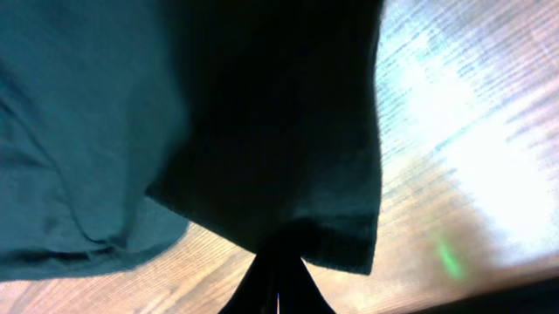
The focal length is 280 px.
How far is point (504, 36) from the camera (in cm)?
8.9
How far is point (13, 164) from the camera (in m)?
0.124
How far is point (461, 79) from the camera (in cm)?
9.9
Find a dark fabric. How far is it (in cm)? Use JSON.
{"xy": [268, 84], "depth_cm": 9.9}
